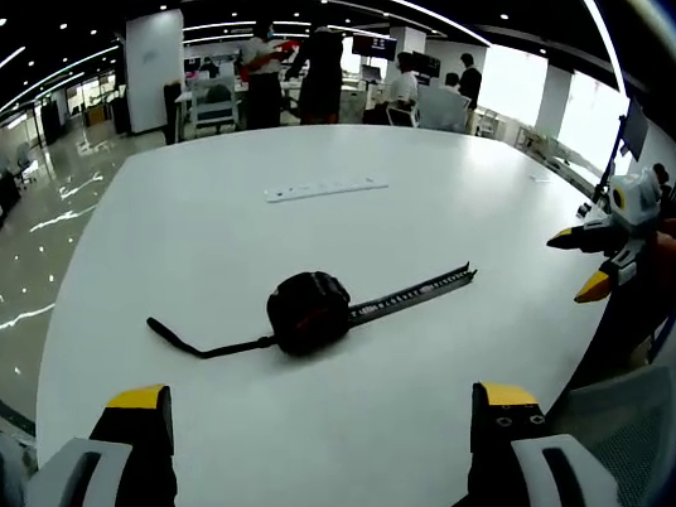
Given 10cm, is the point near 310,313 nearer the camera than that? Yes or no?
no
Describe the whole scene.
A dark tape measure with a wrist strap lies on a large white tabletop, its tape partly pulled out, with a flat white strip behind it. Gripper fingers with yellow tips show at the bottom edge, and another yellow-tipped gripper is at the right. In the background, several people stand or sit in a room with bright strip lights and large windows.
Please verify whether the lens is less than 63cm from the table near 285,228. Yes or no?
yes
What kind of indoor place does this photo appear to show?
An open-plan office
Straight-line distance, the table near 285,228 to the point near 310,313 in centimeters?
23.0
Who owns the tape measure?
The photo can't tell us who owns it.
